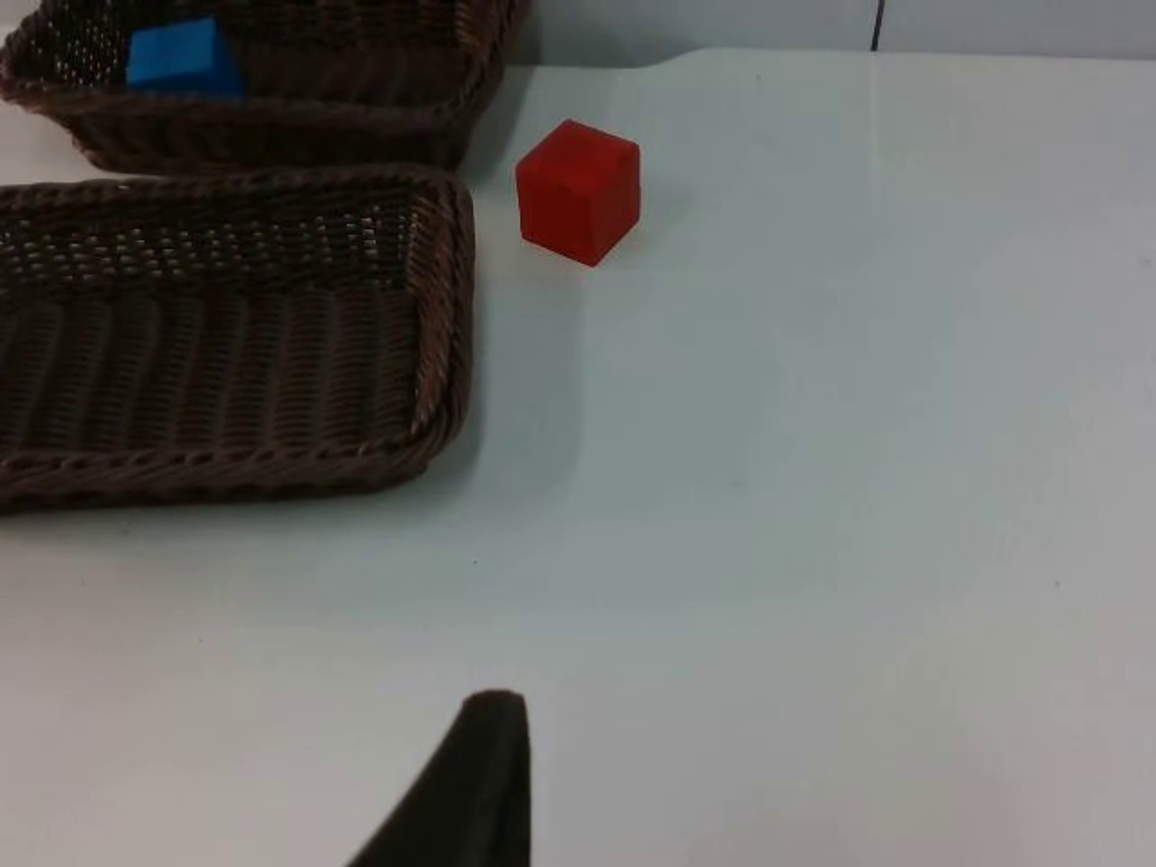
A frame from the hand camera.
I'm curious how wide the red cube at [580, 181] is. It's about 0.073 m across.
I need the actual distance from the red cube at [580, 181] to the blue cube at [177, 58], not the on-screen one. Estimated: 0.248 m.
